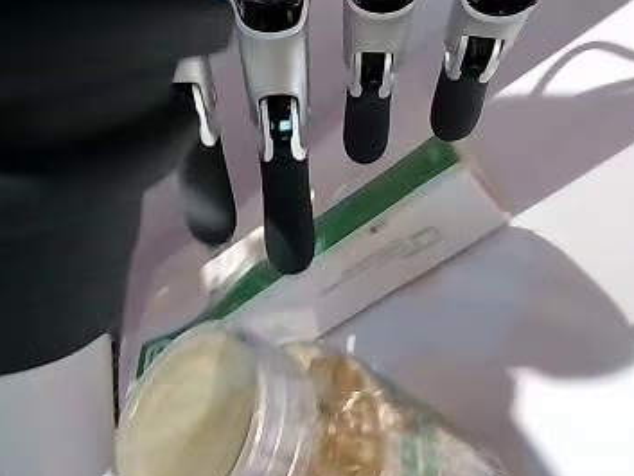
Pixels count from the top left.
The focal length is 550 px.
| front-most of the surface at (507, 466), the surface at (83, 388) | the surface at (83, 388) |
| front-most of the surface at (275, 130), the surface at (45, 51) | the surface at (45, 51) |
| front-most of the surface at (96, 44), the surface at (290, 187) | the surface at (96, 44) |
